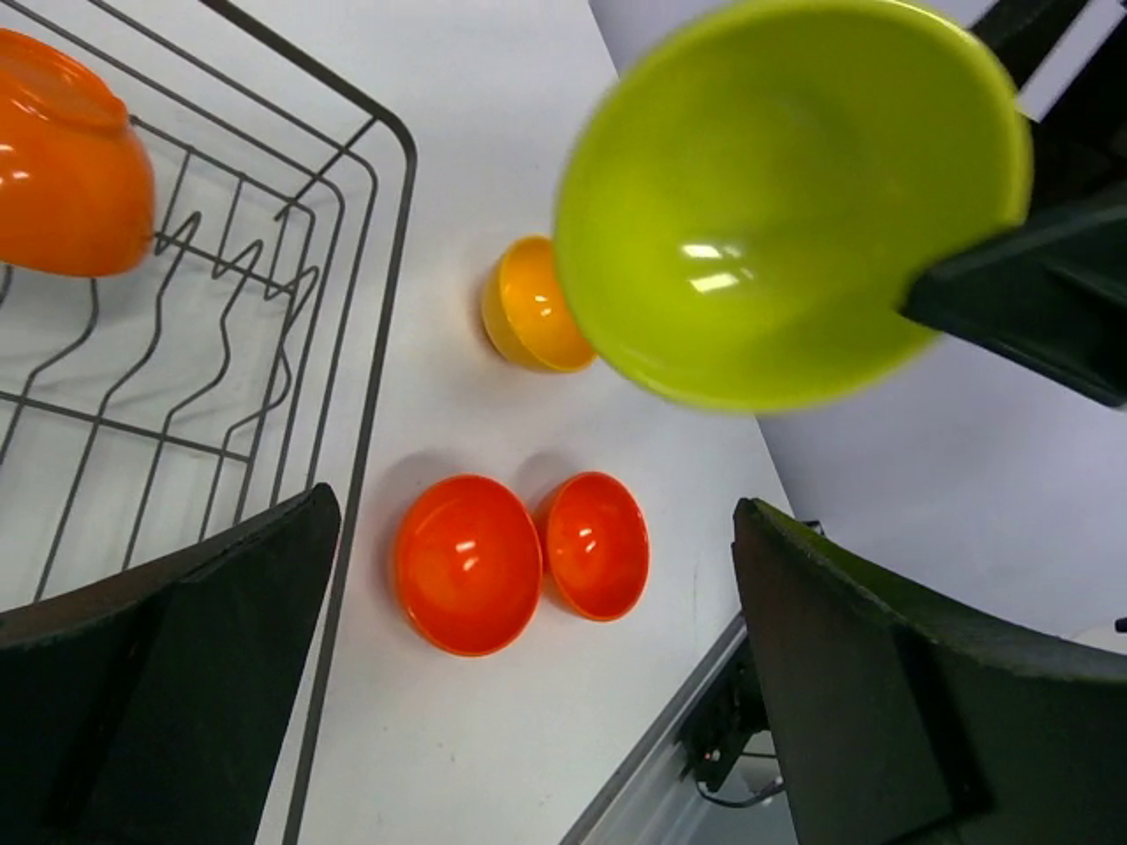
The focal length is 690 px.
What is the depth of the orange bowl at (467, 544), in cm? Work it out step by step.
True size ≈ 11.3 cm
Opposite edges: (468, 476), (468, 655)
Size in the image = 655 − 476 = 179 px
Depth = focal length × true size ÷ size in the image = 690 × 11.3 ÷ 179 = 43.6 cm
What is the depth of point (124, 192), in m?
0.293
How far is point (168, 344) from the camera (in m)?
0.385
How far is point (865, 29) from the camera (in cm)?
13.9
